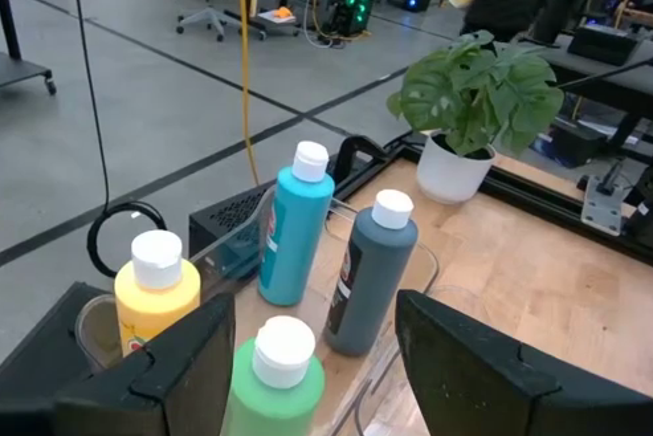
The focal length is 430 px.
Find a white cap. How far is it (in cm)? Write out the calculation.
Position in the image: (285, 343)
Endpoints: (269, 384), (294, 319)
Apparent span = sqrt((294 - 269)^2 + (384 - 319)^2) = 70 px
Real span: about 3.2 cm
Distance from the camera = focal length * real span / apparent span = 430 * 3.2 / 70 = 19.7 cm
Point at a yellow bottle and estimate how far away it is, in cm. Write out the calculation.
Position in the image: (158, 280)
Endpoints: (116, 295), (199, 285)
Apparent span = sqrt((199 - 116)^2 + (295 - 285)^2) = 84 px
Real span: about 4.6 cm
Distance from the camera = focal length * real span / apparent span = 430 * 4.6 / 84 = 23.5 cm
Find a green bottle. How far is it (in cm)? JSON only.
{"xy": [278, 373], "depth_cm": 19.4}
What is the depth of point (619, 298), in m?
0.519
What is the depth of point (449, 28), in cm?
513.8
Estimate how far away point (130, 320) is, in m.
0.240
